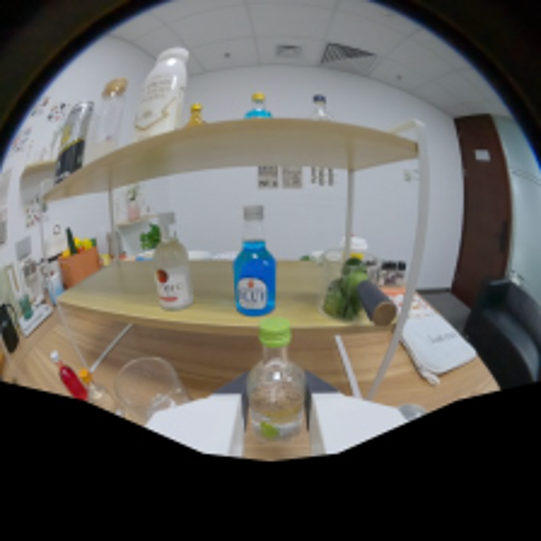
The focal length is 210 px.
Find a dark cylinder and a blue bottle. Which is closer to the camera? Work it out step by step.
Dark cylinder: at (377, 303), depth ~ 12.4 cm
Blue bottle: at (254, 278), depth ~ 18.0 cm
Comparison: 12.4 < 18.0
Closer to the camera: dark cylinder
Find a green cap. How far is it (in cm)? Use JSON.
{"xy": [274, 334], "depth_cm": 9.8}
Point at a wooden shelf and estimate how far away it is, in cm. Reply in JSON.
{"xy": [218, 298], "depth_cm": 22.9}
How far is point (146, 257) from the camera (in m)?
0.580
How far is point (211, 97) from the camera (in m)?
1.513
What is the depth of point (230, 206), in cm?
191.4
